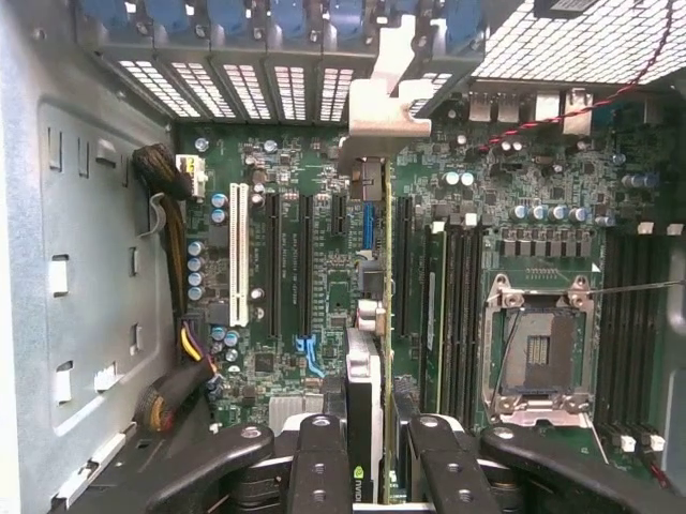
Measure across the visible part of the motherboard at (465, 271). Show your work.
True span ≈ 28.6 cm
Opposite edges: (188, 251), (624, 284)
Span in pixels = √((624 − 188)² + (284 − 251)²) = 437 px
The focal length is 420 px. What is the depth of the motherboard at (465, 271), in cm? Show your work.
Depth = focal length × true span ÷ span in pixels = 420 × 28.6 ÷ 437 = 27.5 cm
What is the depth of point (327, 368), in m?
0.274
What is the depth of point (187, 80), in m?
0.185
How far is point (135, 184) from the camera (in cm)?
20.6
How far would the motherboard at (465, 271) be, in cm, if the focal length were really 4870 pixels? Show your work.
Depth = focal length × true span ÷ span in pixels = 4870 × 28.6 ÷ 437 = 318.7 cm
